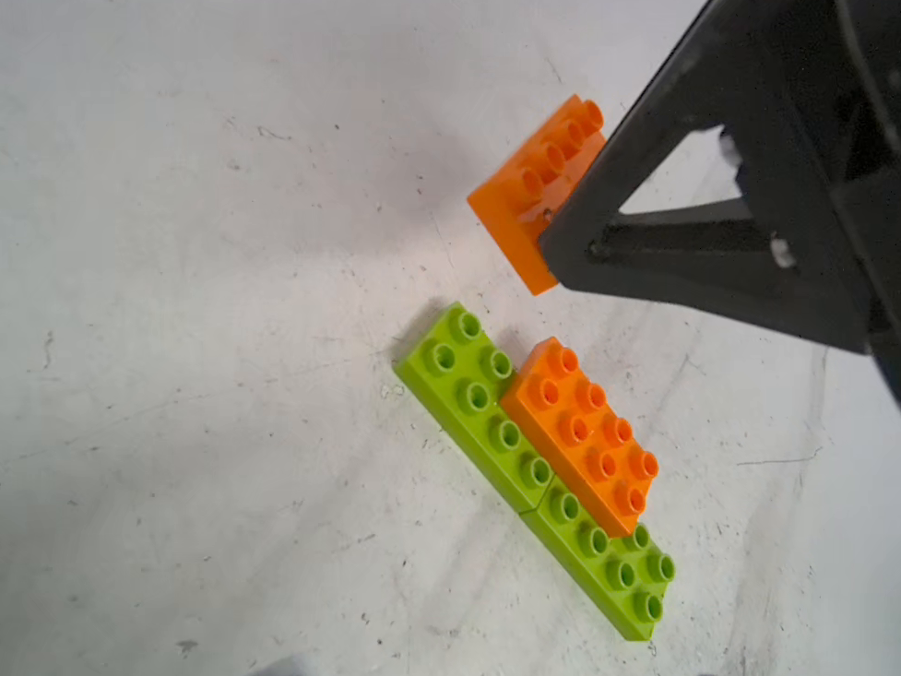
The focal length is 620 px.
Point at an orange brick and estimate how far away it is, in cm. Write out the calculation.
Location: (553, 401)
Edges: (525, 364), (644, 509)
Apparent size = √((644 − 525)² + (509 − 364)²) = 188 px
Actual size ≈ 6.5 cm
Depth = focal length × actual size / apparent size = 620 × 6.5 / 188 = 21.4 cm
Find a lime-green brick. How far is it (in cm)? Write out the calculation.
Location: (455, 370)
Edges: (427, 335), (551, 479)
Apparent size = √((551 − 427)² + (479 − 335)²) = 190 px
Actual size ≈ 6.1 cm
Depth = focal length × actual size / apparent size = 620 × 6.1 / 190 = 19.9 cm
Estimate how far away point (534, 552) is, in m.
0.210
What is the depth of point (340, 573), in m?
0.166
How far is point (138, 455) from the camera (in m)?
0.145
